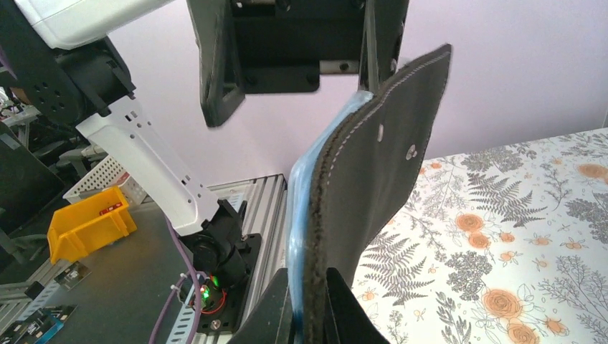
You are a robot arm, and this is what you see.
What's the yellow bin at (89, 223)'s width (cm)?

18.7

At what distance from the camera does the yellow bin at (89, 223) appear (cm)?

68.0

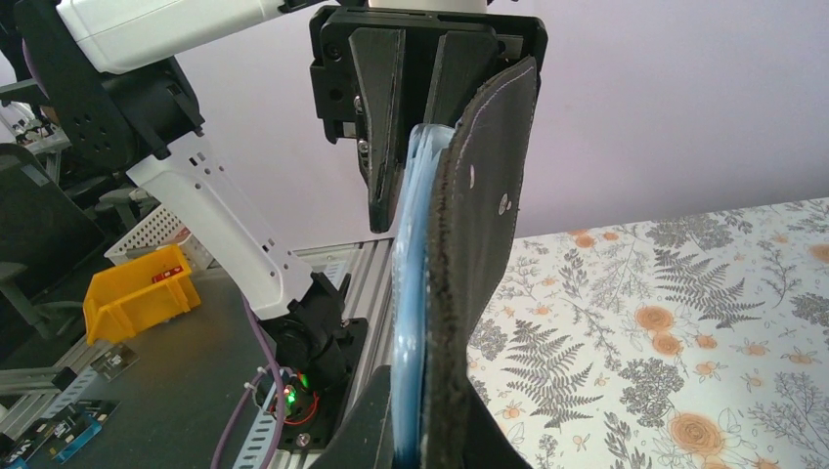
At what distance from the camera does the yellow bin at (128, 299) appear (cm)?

67.9

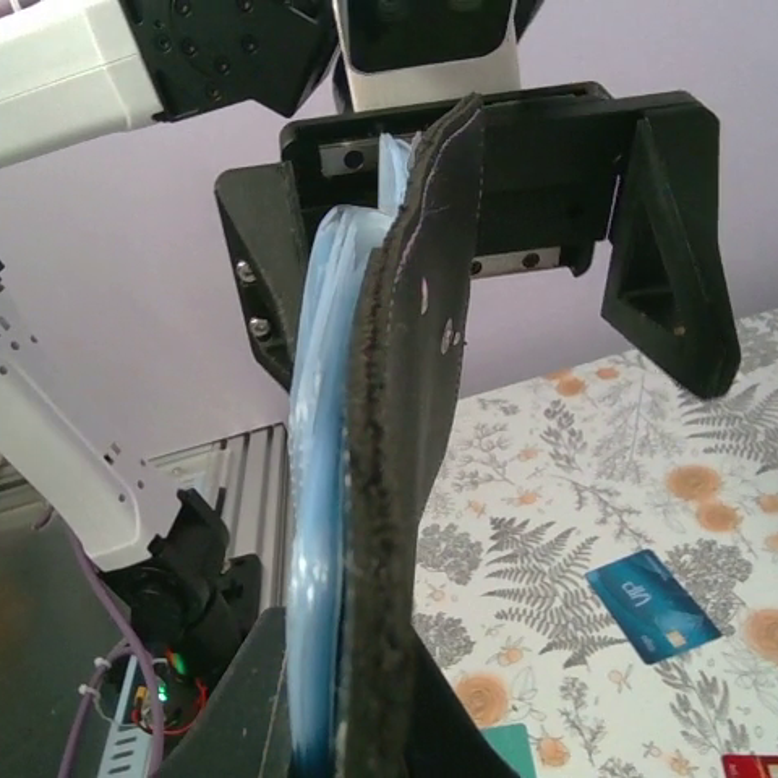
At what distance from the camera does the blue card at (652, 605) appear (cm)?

48.1

